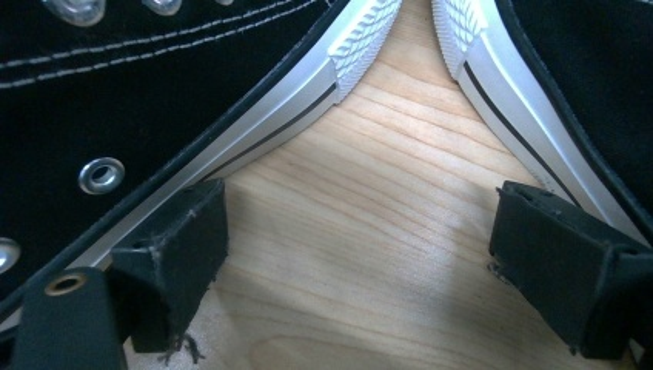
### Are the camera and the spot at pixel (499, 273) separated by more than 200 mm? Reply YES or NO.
NO.

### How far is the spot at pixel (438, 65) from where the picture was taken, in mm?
138

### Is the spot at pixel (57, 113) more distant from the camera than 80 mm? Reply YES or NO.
NO.

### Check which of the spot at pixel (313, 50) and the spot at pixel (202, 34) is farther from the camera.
spot at pixel (313, 50)

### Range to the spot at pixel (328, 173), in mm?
114

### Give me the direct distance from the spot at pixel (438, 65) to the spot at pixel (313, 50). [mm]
65

